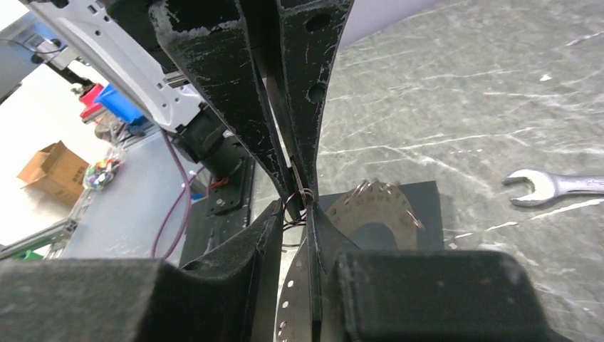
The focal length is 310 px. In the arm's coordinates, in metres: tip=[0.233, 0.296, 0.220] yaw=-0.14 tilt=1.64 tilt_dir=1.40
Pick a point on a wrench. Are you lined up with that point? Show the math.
Wrench: pixel (552, 185)
Going straight down, the gripper lands at: (295, 208)
Offset right in the picture ≈ 0.174 m
Offset up in the picture ≈ 0.107 m
Picture right, in the arm's axes = (cos(yaw), sin(yaw)) = (cos(-0.14), sin(-0.14)) = (0.990, -0.140)
Picture up, in the arm's axes = (-sin(yaw), cos(yaw)) = (0.140, 0.990)
Move = offset right * picture right + offset up * picture up = 0.174 * (0.990, -0.140) + 0.107 * (0.140, 0.990) = (0.187, 0.082) m
New position = tip + move = (0.233, 0.296) + (0.187, 0.082) = (0.420, 0.378) m
Length of the move = sqrt(0.187^2 + 0.082^2) = 0.204 m
Lined up (within 0.02 m)? 0.204 >= 0.02, so no
